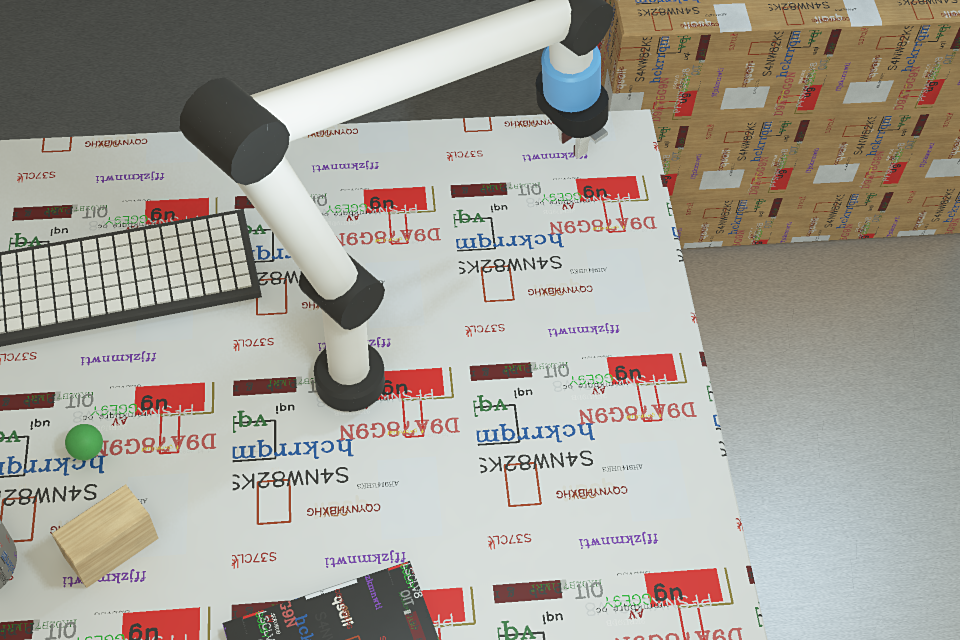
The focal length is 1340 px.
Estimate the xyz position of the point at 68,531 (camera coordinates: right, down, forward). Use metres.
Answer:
(-0.417, 0.214, 1.362)

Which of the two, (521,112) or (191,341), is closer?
(191,341)

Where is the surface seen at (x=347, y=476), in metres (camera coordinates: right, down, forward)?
(-0.146, 0.172, 1.475)

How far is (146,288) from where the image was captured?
158.5 cm

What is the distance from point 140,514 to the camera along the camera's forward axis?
4.510 feet

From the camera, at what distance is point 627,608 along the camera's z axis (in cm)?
140.1

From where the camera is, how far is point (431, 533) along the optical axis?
1.44 m

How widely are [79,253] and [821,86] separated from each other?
4.738 feet

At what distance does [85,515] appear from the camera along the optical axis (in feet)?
4.50

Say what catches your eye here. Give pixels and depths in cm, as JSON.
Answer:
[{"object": "ball", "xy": [83, 442], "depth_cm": 144.6}]

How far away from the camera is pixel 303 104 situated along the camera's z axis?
3.632 ft

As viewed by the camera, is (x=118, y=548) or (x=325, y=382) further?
(x=325, y=382)

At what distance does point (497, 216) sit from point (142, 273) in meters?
0.44

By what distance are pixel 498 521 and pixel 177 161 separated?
0.64 metres

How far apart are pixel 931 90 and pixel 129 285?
5.269ft

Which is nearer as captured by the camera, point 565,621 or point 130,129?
point 565,621

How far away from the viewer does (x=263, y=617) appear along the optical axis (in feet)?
4.47

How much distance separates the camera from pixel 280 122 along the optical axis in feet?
3.51
